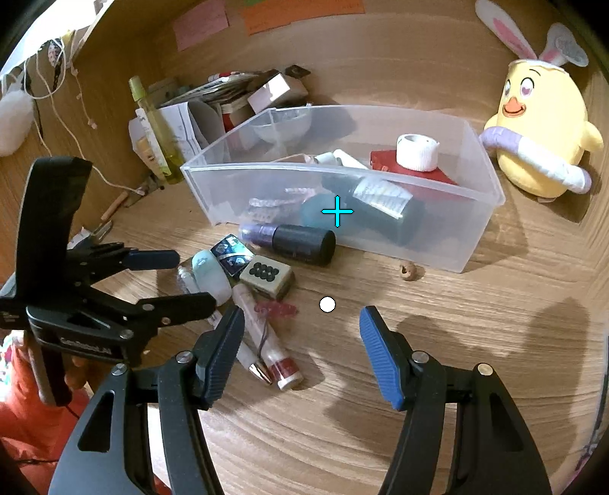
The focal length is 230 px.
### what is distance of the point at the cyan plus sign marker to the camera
162 millimeters

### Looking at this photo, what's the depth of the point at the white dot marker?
160 millimeters

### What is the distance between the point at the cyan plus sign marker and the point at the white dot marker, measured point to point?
65 millimeters

